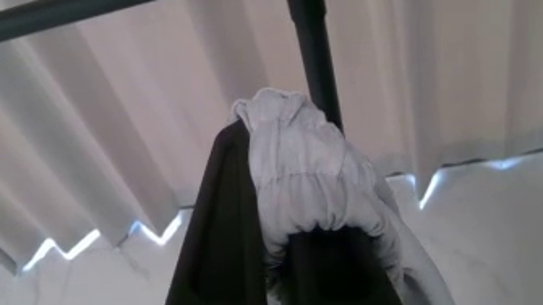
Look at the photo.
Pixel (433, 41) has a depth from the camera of 1.24 metres.
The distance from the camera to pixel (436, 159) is 1.51 metres.
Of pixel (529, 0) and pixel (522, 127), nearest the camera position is pixel (529, 0).
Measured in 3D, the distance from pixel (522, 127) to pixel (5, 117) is 1.36 metres.
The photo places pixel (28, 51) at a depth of 1.14 metres.
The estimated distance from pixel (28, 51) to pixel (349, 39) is 0.74 metres.
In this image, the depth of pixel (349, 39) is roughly 1.23 metres.
